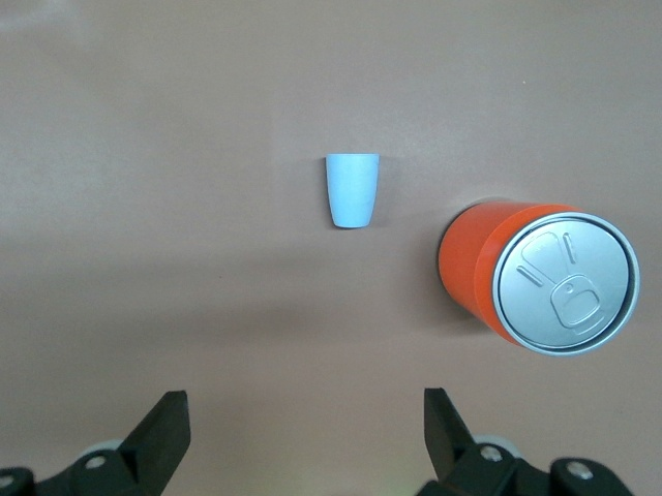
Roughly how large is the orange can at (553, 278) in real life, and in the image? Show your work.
Physical size ≈ 25.0 cm
Endpoints: (444, 235), (633, 310)
Size in the image = √((633 - 444)² + (310 - 235)²) = 203 px
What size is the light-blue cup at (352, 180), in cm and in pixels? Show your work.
Physical size ≈ 10.6 cm
Endpoints: (352, 154), (352, 227)
Size in the image = 227 - 154 = 73 px
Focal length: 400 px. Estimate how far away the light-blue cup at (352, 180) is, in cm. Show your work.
Distance = focal length · physical size / size in the image = 400 · 10.6 / 73 = 58.1 cm
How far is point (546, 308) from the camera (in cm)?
44.7
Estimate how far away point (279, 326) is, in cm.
66.1
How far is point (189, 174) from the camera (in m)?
0.626
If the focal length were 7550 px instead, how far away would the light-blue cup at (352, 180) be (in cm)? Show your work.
Distance = focal length · physical size / size in the image = 7550 · 10.6 / 73 = 1096.3 cm
